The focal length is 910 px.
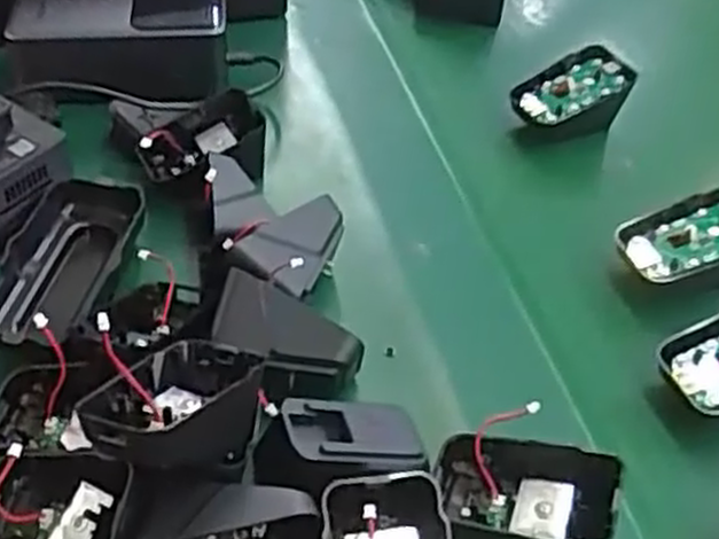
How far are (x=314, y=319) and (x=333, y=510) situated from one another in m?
0.093

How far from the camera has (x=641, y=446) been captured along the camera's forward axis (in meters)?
0.426

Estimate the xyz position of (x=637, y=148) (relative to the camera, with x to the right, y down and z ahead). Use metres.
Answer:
(0.278, -0.122, 0.952)

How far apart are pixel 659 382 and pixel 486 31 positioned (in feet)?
1.043

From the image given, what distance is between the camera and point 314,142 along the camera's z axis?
1.759 ft

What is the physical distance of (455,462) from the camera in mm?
378

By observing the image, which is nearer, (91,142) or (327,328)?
(327,328)

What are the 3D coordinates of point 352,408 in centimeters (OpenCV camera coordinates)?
(-0.3, 5.7, 37.4)

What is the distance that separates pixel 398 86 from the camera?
0.603 meters

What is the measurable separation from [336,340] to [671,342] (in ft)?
0.522

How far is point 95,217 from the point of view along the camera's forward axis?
0.468m

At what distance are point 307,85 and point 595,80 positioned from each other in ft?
0.585

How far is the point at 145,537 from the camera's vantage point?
30.8 centimetres

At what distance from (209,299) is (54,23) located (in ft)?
0.716

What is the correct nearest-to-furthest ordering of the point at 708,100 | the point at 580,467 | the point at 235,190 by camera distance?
the point at 580,467 → the point at 235,190 → the point at 708,100

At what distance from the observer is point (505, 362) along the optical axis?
44.4 cm

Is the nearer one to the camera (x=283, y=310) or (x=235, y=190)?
(x=283, y=310)

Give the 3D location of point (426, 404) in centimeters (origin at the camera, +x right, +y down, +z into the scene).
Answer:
(3.1, 6.4, 43.9)

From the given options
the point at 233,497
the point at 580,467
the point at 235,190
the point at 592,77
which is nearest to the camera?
the point at 233,497

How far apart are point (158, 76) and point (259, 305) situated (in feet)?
0.771

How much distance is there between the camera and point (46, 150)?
456 millimetres

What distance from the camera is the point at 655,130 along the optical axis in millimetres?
942

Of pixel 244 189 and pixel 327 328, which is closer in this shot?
pixel 327 328
